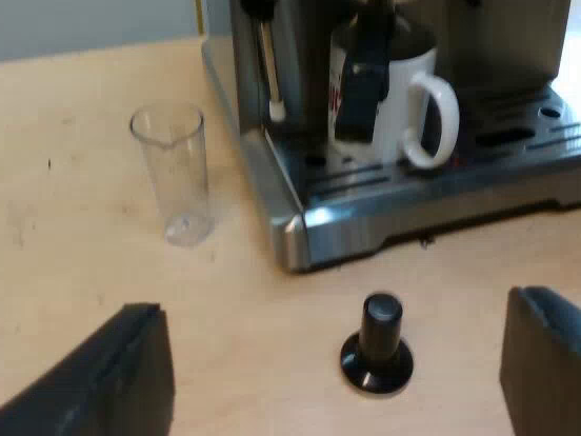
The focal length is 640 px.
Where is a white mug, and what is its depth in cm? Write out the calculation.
Pixel: (402, 112)
Edge pixels: (392, 162), (397, 17)
Size in pixels = √((397 - 392)² + (162 - 17)²) = 145 px
Actual size ≈ 11.2 cm
Depth = focal length · actual size / size in pixels = 640 · 11.2 / 145 = 49.4 cm
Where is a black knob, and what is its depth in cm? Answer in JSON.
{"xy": [376, 359], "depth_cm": 40.9}
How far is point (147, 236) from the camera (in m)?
0.52
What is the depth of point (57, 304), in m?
0.47
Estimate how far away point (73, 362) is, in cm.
9.3
